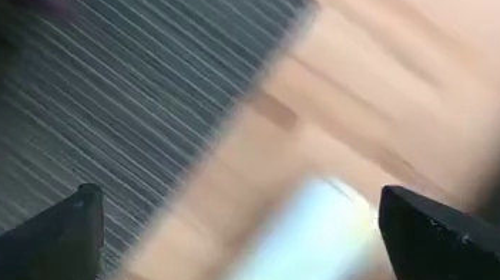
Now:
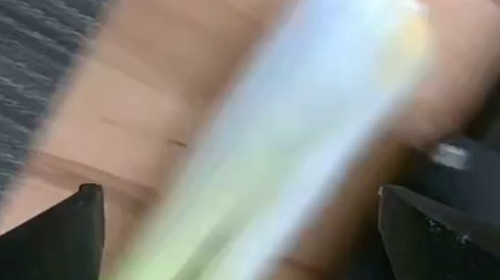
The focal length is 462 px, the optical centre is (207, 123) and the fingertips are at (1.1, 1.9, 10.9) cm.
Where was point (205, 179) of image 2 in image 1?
out of view
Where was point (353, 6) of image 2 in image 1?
[327, 203]
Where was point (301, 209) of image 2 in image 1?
out of view
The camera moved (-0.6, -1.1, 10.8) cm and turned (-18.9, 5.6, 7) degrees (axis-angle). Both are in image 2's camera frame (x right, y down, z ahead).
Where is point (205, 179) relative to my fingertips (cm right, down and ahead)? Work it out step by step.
Match in image 1: out of view, so can't triangulate
Depth by eye ≈ 17.1 cm
Right of the camera = (x − centre x) × depth ÷ focal length = (205 − 207) × 17.1 ÷ 462 = -0.1 cm
Down from the camera = (y − centre y) × depth ÷ focal length = (179 − 123) × 17.1 ÷ 462 = 2.1 cm
From the fingertips = (right, down, depth) − fingertips = (-0.1, 2.1, 17.1) − (1.1, 1.9, 10.9) = (-1.2, 0.2, 6.2) cm
Between the fingers? no
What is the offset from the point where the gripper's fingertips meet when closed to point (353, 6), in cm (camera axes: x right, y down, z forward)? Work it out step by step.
Match in image 1: (327, 203)
Lens distortion: small
With the camera's turn undone = (327, 203) rotated by (18.9, -5.6, -7) degrees = (279, 37)
Parallax in x = 279 − 353 = -74 px
Pixels from centre = 279 − 207 = 72 px
Depth = (focal length × move right − pixels from centre × move ahead) ÷ parallax = (462 × (-0.6) − 72 × 10.8) ÷ (-74) = (-277.2 − 777.6) ÷ (-74) = -1054.8 ÷ (-74) = 14.3 cm
Right of the camera = (x − centre x) × depth ÷ focal length = (353 − 207) × 14.3 ÷ 462 = 4.5 cm
Down from the camera = (y − centre y) × depth ÷ focal length = (6 − 123) × 14.3 ÷ 462 = -3.6 cm
From the fingertips = (right, down, depth) − fingertips = (4.5, -3.6, 14.3) − (1.1, 1.9, 10.9) = (3.4, -5.5, 3.4) cm
Between the fingers? no
